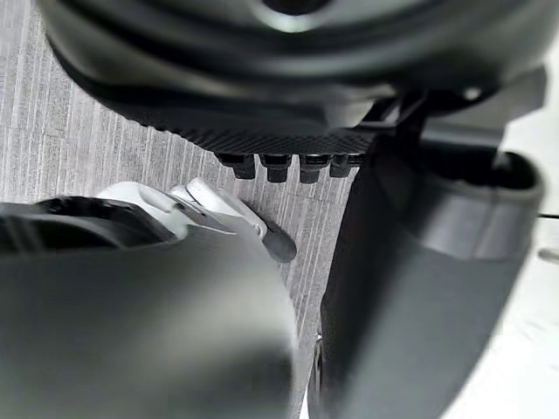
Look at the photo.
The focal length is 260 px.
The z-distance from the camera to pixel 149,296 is 7.3 centimeters.
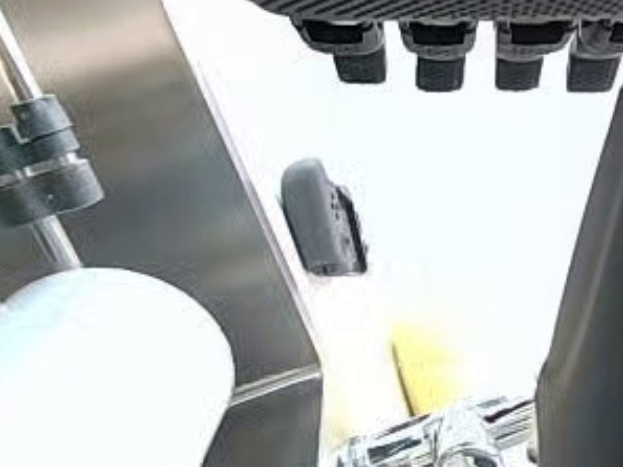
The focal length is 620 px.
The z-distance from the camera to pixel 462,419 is 40.3 centimeters.
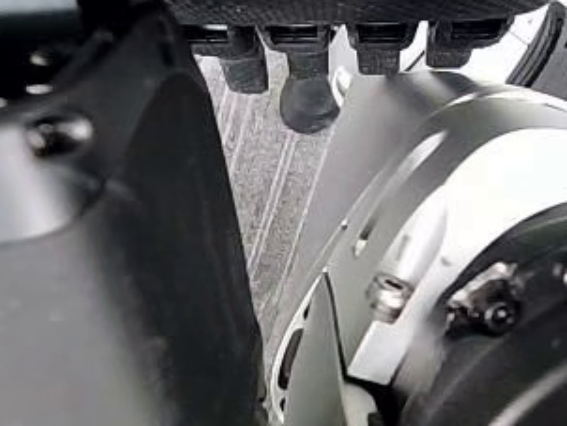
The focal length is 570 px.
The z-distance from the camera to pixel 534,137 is 13.6 centimeters.
